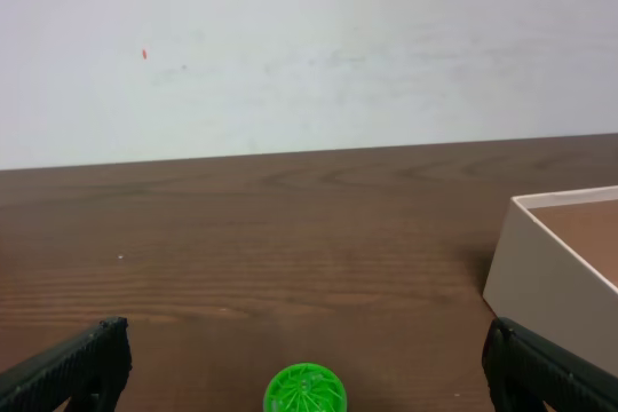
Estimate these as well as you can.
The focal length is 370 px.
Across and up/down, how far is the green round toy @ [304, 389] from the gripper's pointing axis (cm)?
It's 0.2 cm to the right and 13.0 cm down in the gripper's frame.
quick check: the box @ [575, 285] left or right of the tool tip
Should be right.
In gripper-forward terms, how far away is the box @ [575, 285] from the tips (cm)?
That'd be 10.3 cm.
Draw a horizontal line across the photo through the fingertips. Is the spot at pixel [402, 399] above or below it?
In the photo, the spot at pixel [402, 399] is below the fingertips.
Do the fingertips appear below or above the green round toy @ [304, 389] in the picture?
In the picture, the fingertips are above the green round toy @ [304, 389].
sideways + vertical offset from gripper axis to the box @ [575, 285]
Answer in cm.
Aligning the claw with the box @ [575, 285] in the gripper frame takes 16.1 cm to the right and 6.5 cm down.
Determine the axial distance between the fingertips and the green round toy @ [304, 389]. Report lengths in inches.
About 3.3 in, forward only.
